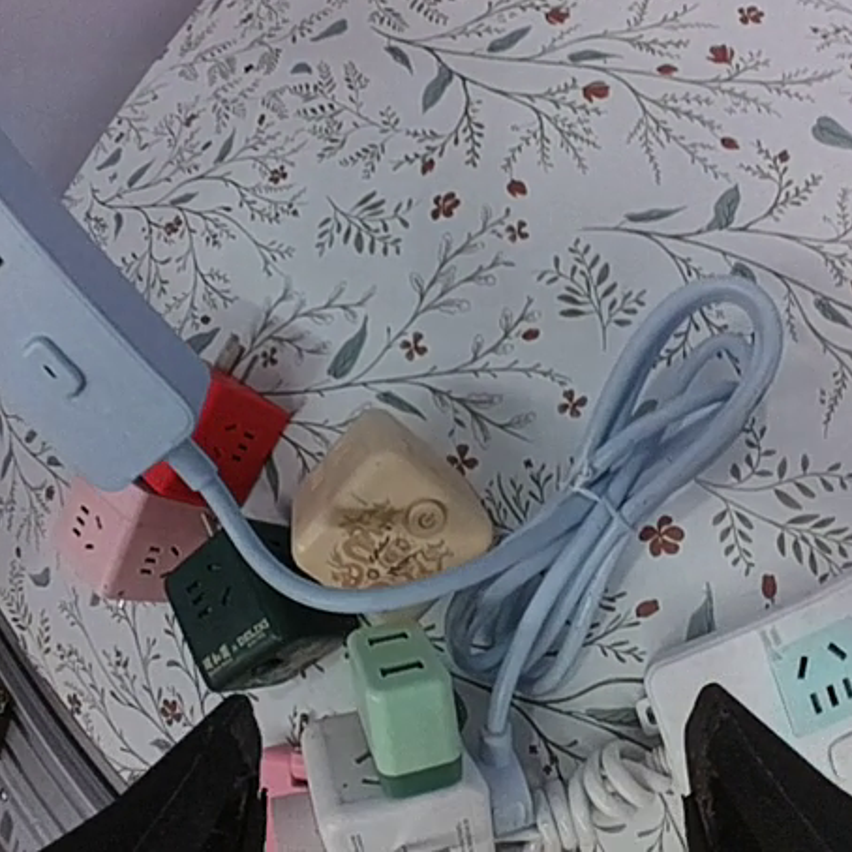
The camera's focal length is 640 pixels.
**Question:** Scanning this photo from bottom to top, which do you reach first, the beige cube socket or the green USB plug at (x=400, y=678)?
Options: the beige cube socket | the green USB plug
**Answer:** the green USB plug

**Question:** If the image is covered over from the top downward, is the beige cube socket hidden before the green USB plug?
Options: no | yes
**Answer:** yes

